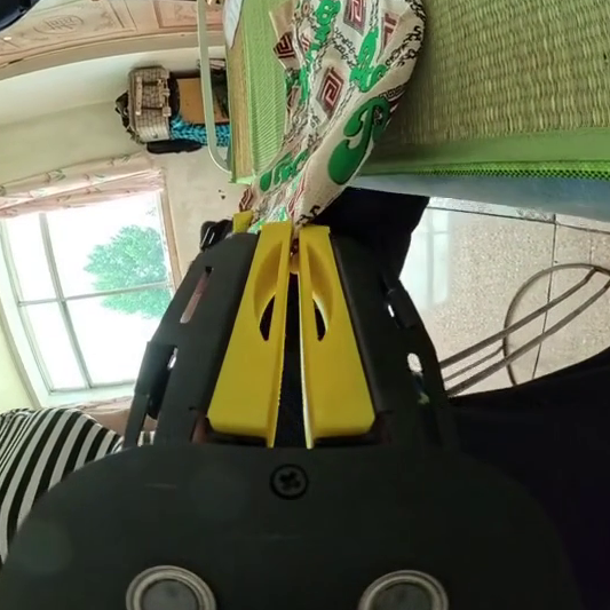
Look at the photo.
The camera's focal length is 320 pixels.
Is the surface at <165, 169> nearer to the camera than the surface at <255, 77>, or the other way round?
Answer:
surface at <255, 77>
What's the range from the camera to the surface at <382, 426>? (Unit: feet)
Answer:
0.2
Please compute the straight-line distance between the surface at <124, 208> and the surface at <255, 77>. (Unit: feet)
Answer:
9.1
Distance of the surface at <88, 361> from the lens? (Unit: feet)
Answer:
10.9
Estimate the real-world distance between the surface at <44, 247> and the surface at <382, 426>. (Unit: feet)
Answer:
12.4
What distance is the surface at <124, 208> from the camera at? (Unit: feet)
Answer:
9.1
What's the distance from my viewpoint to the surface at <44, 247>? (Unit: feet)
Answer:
8.7
